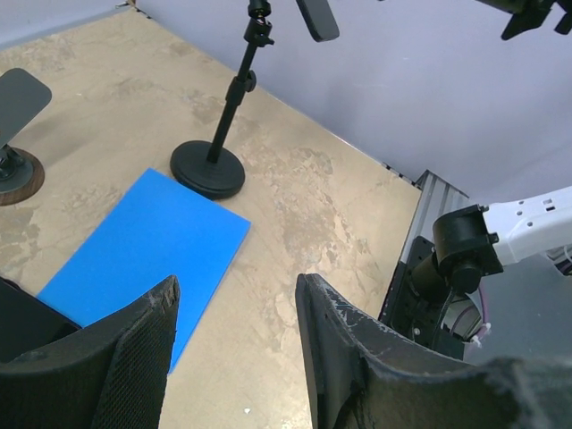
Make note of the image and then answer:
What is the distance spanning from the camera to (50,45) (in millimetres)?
626

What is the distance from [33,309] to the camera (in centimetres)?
36.4

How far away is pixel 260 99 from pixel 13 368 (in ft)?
2.404

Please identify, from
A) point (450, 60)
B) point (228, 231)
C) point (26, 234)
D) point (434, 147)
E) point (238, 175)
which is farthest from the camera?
point (434, 147)

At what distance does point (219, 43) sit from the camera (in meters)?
0.819

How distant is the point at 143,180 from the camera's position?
509 millimetres

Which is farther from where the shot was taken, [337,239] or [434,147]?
[434,147]

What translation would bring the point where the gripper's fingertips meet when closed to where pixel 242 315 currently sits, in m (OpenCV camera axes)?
(-0.037, 0.095, 0.309)

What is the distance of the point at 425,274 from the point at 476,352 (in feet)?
0.437

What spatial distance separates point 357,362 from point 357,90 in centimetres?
73.5

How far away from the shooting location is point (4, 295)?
1.185 feet

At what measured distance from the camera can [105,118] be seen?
0.570 m

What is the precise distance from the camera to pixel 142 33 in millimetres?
746

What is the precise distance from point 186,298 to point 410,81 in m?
0.546

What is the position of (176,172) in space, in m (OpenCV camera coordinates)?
(-0.155, -0.060, 0.534)

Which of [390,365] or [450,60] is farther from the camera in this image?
[450,60]

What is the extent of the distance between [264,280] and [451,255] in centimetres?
23.3

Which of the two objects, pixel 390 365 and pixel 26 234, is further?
pixel 26 234

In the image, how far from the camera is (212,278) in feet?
1.521

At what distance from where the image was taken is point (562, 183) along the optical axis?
696 millimetres

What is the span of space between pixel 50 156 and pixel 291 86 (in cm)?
49.1

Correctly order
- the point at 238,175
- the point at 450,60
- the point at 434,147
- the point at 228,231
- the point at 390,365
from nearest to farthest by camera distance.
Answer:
the point at 390,365
the point at 228,231
the point at 238,175
the point at 450,60
the point at 434,147

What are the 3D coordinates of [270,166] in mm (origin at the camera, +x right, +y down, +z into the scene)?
(-27, -79, 640)

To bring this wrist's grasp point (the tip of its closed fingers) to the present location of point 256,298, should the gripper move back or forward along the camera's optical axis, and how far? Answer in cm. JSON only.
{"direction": "forward", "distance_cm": 33.0}

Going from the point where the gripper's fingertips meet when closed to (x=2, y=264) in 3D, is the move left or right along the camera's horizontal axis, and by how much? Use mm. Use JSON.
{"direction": "left", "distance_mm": 284}

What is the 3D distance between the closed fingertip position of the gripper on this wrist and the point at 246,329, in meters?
0.320

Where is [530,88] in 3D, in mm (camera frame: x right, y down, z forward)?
(390, -202, 632)
